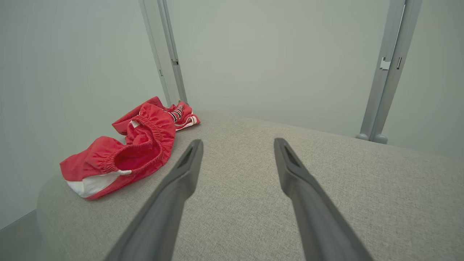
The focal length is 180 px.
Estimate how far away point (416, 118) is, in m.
0.52
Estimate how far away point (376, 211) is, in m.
0.22
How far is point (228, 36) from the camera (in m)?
0.76
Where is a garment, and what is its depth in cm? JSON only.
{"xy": [133, 145], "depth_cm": 30.5}
